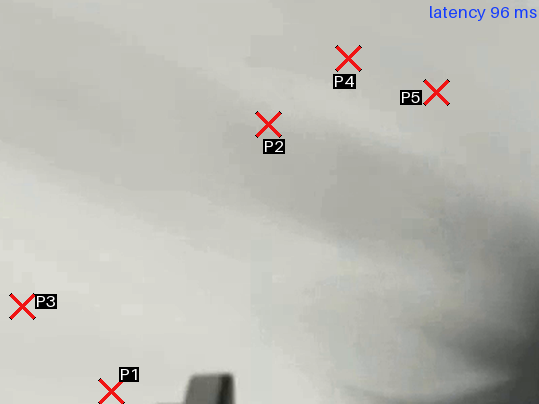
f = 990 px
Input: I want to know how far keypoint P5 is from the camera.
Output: 246 millimeters
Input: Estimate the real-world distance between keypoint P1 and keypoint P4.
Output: 116 millimeters
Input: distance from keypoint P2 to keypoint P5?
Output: 43 millimeters
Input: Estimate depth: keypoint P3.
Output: 280 millimeters
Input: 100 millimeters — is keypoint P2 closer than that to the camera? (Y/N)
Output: N
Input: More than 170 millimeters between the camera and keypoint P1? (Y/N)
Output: Y
